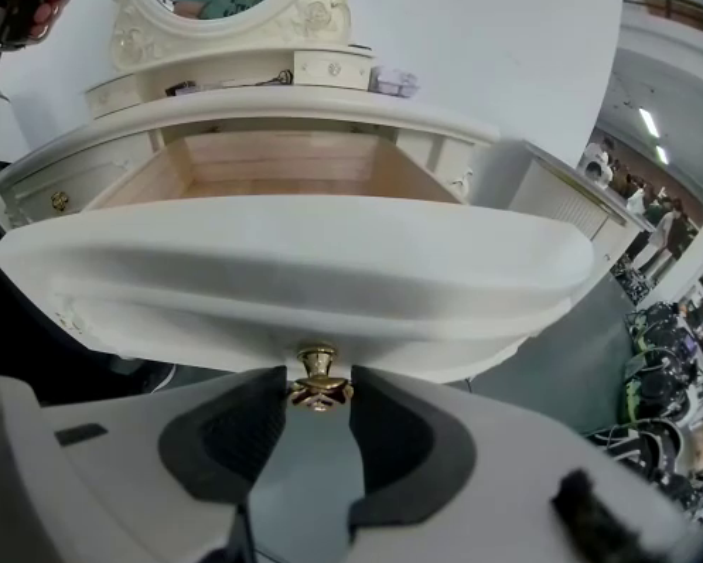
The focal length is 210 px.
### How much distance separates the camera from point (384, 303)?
8.7 centimeters

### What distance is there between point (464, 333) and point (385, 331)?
3.9 centimeters

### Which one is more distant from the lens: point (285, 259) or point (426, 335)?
point (426, 335)

